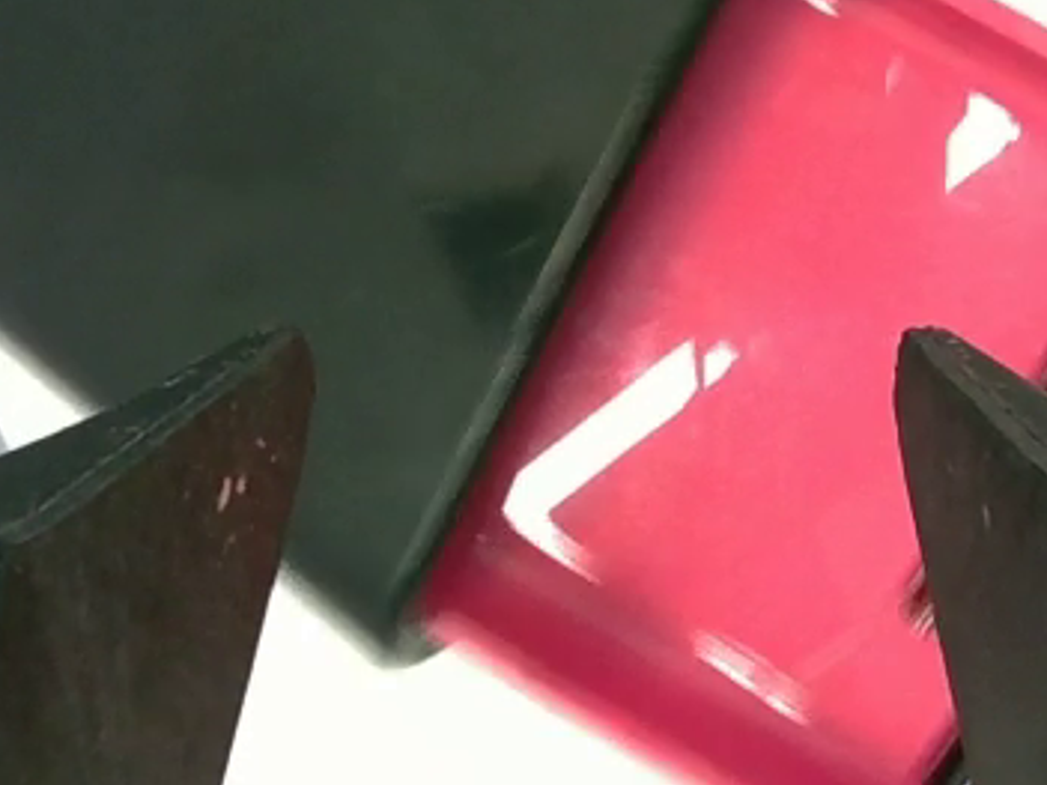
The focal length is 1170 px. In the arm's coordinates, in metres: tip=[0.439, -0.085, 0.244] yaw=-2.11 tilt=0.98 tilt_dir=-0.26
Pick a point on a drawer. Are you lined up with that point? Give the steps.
Drawer: pixel (875, 270)
Going straight down, the gripper lands at: (814, 321)
Error right in the image ≈ 0.013 m
Error up in the image ≈ 0.011 m
Image right, in the arm's axes = (cos(yaw), sin(yaw)) = (cos(-2.11), sin(-2.11)) = (-0.513, -0.858)
Image up, in the arm's axes = (-sin(yaw), cos(yaw)) = (0.858, -0.513)
Move = error right * image right + error up * image up = 0.013 * (-0.513, -0.858) + 0.011 * (0.858, -0.513) = (0.003, -0.017) m
Target = tip + move = (0.439, -0.085) + (0.003, -0.017) = (0.442, -0.102) m
Length of the move = sqrt(0.003^2 + (-0.017)^2) = 0.017 m
Lined up (within 0.02 m)? 0.017 < 0.02, so yes
